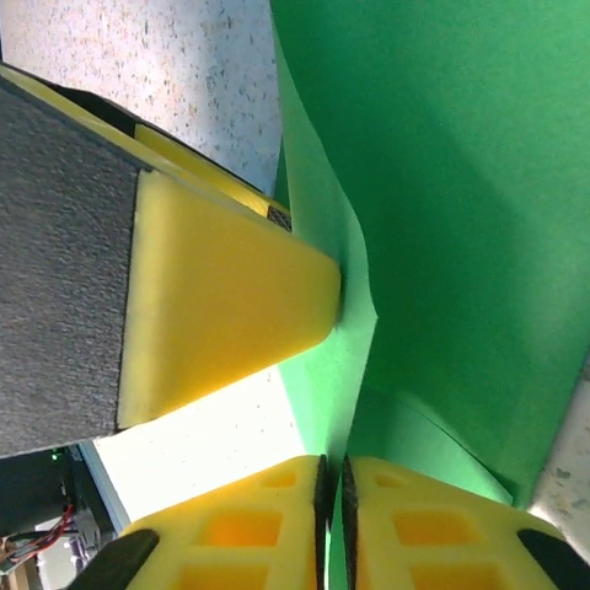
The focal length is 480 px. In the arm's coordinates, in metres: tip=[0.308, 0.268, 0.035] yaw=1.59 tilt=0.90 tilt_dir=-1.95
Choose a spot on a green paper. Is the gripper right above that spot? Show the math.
Green paper: pixel (491, 132)
Going straight down, the gripper lands at: (421, 439)
Offset right in the image ≈ 0.015 m
Offset up in the image ≈ 0.066 m
Image right, in the arm's axes = (cos(yaw), sin(yaw)) = (cos(1.59), sin(1.59)) = (-0.019, 1.000)
Image up, in the arm's axes = (-sin(yaw), cos(yaw)) = (-1.000, -0.019)
Move = offset right × image right + offset up × image up = 0.015 × (-0.019, 1.000) + 0.066 × (-1.000, -0.019) = (-0.066, 0.014) m
Target = tip + move = (0.308, 0.268) + (-0.066, 0.014) = (0.242, 0.282) m
Length of the move = √((-0.066)² + 0.014²) = 0.067 m
Lined up (within 0.02 m)? 0.067 ≥ 0.02, so no
